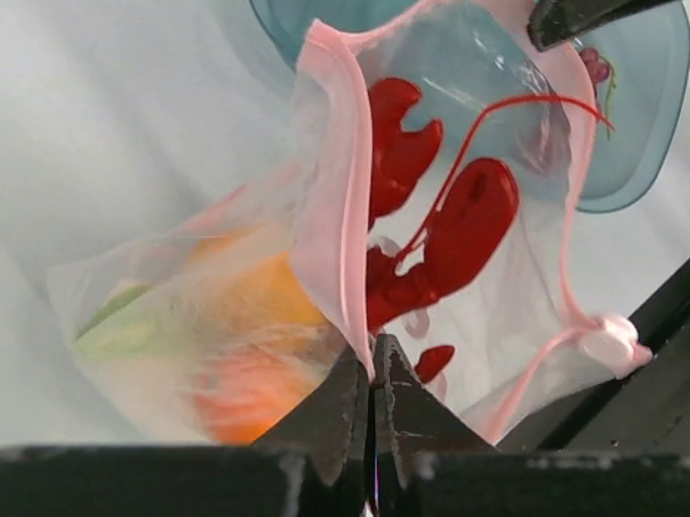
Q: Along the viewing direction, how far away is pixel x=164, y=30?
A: Close to 0.461m.
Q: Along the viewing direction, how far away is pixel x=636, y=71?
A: Close to 0.510m.
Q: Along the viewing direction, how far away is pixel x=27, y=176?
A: Close to 0.416m.
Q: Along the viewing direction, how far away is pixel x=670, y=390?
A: Close to 0.508m.
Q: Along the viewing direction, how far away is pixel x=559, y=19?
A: Close to 0.204m.
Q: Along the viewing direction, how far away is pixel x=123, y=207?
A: Close to 0.428m.
